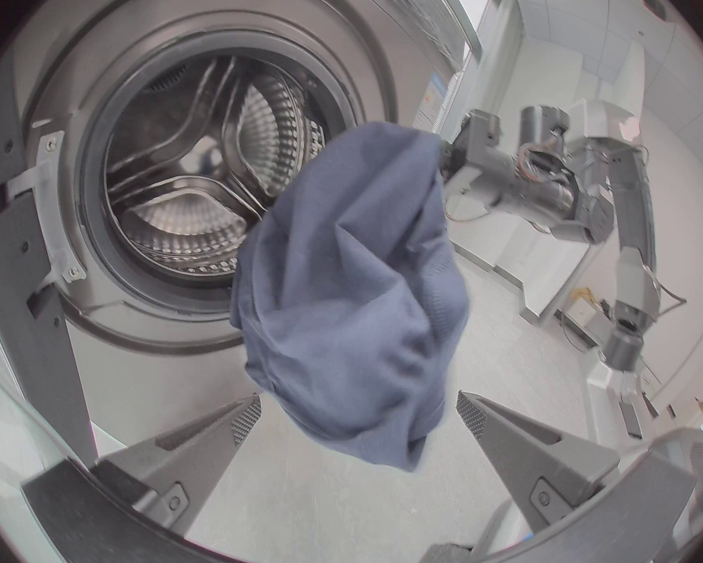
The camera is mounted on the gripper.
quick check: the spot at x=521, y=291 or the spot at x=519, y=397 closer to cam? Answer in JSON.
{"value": "spot at x=519, y=397"}
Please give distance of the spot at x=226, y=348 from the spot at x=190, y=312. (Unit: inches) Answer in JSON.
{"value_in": 3.8}
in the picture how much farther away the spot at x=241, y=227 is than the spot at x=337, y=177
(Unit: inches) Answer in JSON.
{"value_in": 14.3}
